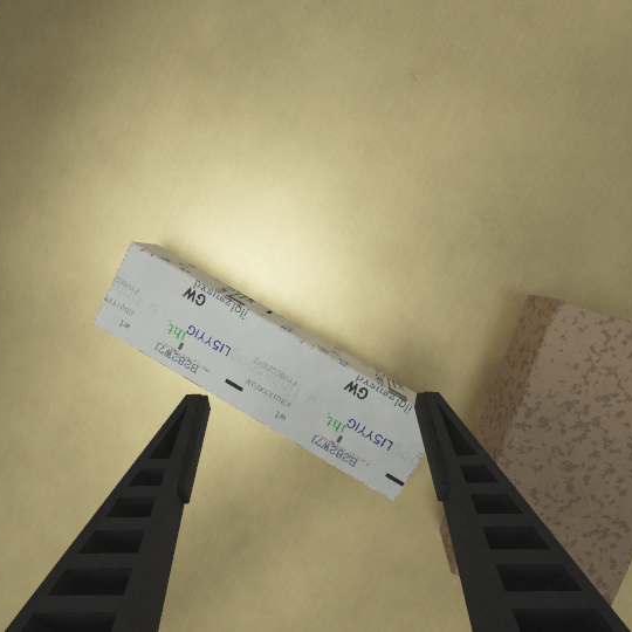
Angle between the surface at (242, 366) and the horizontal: 0°
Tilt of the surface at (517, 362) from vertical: 0°
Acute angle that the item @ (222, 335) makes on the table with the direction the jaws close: 30°
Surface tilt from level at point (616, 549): 0°
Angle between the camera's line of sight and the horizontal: 81°
